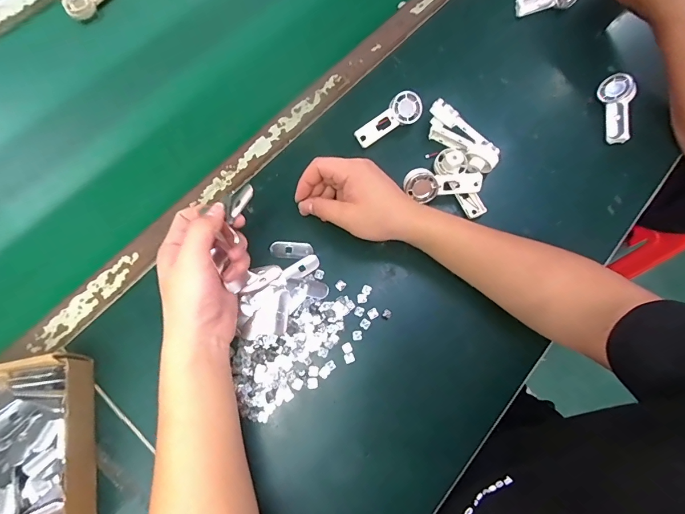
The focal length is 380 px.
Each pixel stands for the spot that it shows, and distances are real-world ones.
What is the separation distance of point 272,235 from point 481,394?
29.7 cm

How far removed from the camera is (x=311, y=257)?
45.3cm

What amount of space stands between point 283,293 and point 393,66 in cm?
35.5

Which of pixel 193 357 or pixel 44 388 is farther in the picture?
pixel 44 388

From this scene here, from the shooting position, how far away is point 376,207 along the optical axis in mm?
411

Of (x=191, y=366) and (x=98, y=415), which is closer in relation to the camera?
(x=191, y=366)

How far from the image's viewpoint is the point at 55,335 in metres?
0.423

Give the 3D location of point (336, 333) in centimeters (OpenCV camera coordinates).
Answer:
(-0.7, 8.6, 43.2)

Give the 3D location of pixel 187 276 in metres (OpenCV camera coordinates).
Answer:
(-0.135, 0.016, 0.338)

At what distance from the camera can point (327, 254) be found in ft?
1.502

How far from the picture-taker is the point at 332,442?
40.3 centimetres

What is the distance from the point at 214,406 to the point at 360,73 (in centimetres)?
45.3

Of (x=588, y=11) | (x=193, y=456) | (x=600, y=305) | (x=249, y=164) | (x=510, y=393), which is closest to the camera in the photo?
(x=193, y=456)

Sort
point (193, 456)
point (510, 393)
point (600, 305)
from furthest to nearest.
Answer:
point (510, 393) > point (600, 305) > point (193, 456)

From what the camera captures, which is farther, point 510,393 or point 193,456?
point 510,393

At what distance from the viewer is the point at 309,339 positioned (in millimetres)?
427

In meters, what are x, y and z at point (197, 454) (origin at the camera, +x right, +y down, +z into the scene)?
(-0.120, 0.163, 0.321)

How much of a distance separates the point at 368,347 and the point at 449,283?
12.0cm

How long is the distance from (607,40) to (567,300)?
44.9 centimetres

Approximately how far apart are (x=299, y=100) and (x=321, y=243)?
0.685 feet

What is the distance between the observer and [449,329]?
441 mm

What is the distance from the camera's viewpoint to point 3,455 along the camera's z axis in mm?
360

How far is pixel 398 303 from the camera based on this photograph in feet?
1.464
